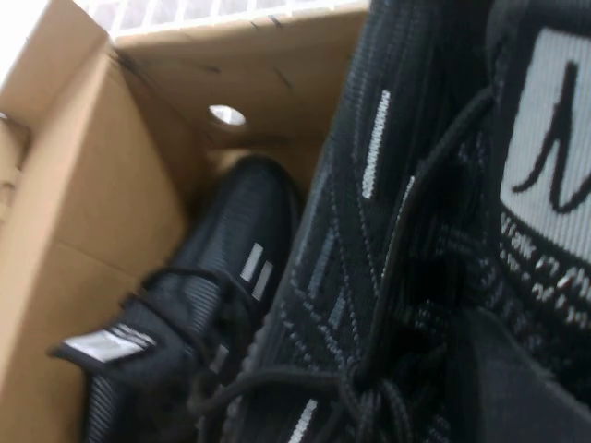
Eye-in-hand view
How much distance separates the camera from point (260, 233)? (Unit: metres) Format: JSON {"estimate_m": 0.340}
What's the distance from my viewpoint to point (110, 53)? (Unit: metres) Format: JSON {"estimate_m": 0.361}
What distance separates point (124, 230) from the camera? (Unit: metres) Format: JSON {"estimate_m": 0.365}
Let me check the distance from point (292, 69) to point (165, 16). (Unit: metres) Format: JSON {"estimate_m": 0.288}
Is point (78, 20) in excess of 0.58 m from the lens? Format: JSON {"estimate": false}
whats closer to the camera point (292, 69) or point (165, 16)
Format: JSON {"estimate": "point (292, 69)"}
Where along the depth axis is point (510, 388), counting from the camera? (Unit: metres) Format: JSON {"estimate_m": 0.081}
